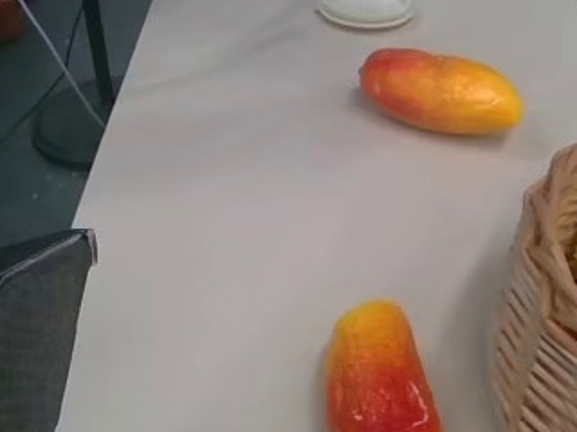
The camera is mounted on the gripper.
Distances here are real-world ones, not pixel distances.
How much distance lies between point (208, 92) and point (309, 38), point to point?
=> roughly 4.4 in
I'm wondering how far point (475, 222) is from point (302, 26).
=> roughly 10.5 in
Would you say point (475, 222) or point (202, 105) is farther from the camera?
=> point (202, 105)
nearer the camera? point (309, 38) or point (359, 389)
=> point (359, 389)
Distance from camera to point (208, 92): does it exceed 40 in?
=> no
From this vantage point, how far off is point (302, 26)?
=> roughly 23.5 in
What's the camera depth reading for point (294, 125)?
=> roughly 19.2 in
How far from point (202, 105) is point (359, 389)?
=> roughly 11.1 in
